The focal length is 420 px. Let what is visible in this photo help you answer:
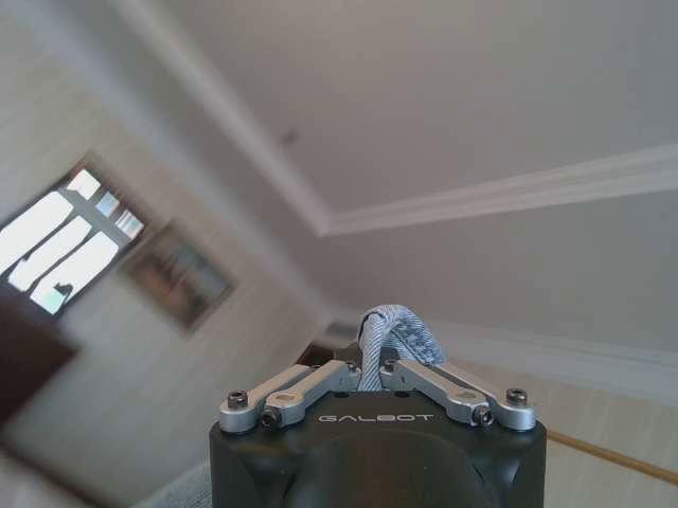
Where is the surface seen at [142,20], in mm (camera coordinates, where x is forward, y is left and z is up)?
(2462, 1175, 1416)

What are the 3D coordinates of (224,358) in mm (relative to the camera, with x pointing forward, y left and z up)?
(3718, 1037, -888)

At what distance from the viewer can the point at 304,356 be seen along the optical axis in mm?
4034

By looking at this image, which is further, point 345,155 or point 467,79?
point 345,155

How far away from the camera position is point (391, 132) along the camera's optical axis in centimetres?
208.0

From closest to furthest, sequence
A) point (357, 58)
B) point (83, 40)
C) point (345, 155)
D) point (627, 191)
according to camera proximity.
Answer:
1. point (627, 191)
2. point (357, 58)
3. point (345, 155)
4. point (83, 40)

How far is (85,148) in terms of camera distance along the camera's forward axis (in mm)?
3151

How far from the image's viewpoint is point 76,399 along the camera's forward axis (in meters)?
3.103

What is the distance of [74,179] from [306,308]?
225.0cm

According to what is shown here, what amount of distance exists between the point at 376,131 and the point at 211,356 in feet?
8.233

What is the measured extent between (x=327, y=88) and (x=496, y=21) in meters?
0.926

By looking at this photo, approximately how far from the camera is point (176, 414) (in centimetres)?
348.5

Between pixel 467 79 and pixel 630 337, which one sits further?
pixel 630 337

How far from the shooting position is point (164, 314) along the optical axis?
135.71 inches

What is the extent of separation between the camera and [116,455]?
3235 mm

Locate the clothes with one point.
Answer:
(394, 337)

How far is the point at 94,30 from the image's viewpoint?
2854 mm

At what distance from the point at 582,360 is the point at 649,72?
147.9 centimetres
